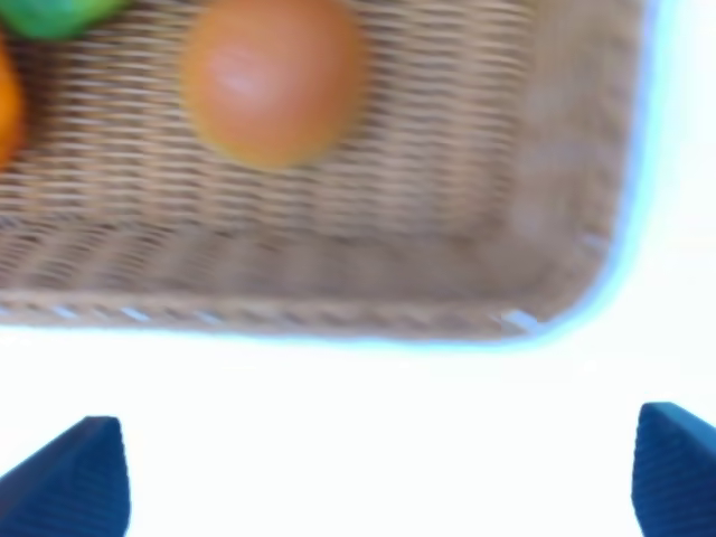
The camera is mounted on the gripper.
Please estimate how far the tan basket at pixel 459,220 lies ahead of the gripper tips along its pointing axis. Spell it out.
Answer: One hundred eighty-one millimetres.
